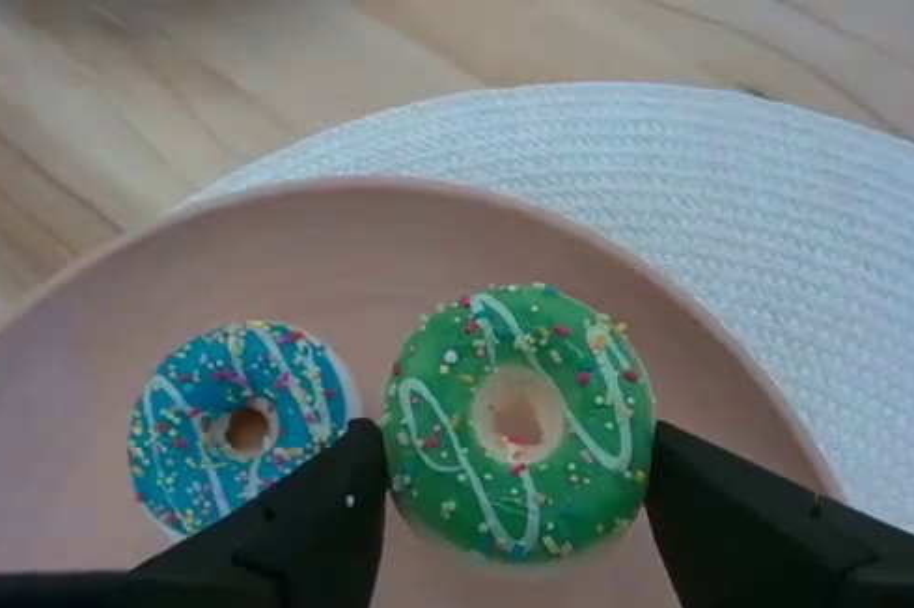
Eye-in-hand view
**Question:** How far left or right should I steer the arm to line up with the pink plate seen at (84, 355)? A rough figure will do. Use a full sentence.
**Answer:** To be in line with the pink plate seen at (84, 355), the fingertips should slide 91 mm left.

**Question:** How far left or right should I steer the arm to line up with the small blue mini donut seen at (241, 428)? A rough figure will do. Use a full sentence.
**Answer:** To be in line with the small blue mini donut seen at (241, 428), the fingertips should slide 53 mm left.

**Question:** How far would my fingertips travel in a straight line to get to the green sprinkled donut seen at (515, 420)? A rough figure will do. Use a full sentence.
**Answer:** Measured from the fingertips, the green sprinkled donut seen at (515, 420) is 13 mm away.

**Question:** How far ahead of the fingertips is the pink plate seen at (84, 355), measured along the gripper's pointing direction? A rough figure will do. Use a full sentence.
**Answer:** Ignoring sideways offset, the pink plate seen at (84, 355) is ahead of the fingertips along the gripper's pointing direction by 26 mm.

